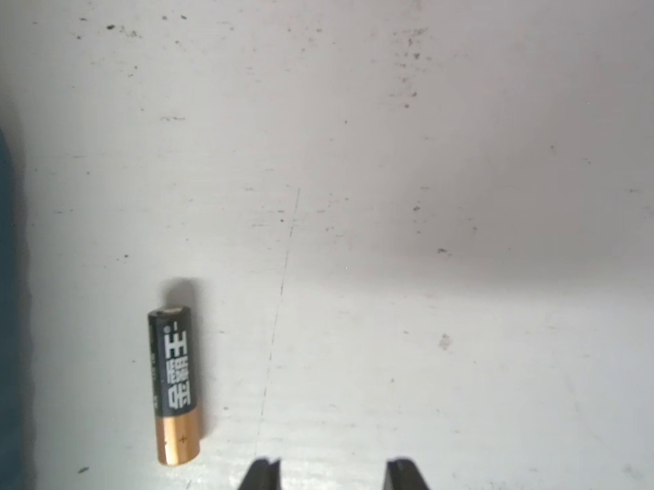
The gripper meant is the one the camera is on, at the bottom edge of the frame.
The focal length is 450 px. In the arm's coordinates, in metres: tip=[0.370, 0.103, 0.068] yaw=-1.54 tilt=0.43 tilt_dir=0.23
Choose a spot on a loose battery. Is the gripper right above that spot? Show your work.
Loose battery: at (176, 385)
Spot straight below the gripper: (340, 375)
Offset right in the picture ≈ -0.053 m
Offset up in the picture ≈ -0.001 m
Picture right, in the arm's axes = (cos(yaw), sin(yaw)) = (cos(-1.54), sin(-1.54)) = (0.031, -1.000)
Picture up, in the arm's axes = (-sin(yaw), cos(yaw)) = (1.000, 0.031)
Move = offset right × picture right + offset up × picture up = -0.053 × (0.031, -1.000) + (-0.001) × (1.000, 0.031) = (-0.003, 0.053) m
Target = tip + move = (0.370, 0.103) + (-0.003, 0.053) = (0.367, 0.156) m
Length of the move = √((-0.003)² + 0.053²) = 0.053 m
Lined up (within 0.02 m)? 0.053 ≥ 0.02, so no
